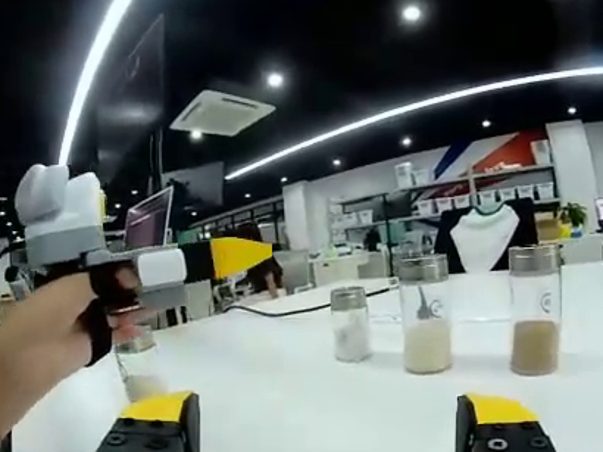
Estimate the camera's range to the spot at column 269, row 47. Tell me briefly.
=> 263 cm, roughly.
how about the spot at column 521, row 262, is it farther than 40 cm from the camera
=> no
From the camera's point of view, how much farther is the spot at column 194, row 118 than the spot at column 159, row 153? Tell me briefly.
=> Around 231 cm, I think.
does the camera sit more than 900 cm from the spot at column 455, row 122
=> no
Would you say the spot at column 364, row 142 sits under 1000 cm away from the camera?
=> yes
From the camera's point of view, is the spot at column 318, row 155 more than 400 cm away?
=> yes
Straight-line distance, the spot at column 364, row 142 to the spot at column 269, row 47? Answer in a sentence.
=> I'd say 315 cm.
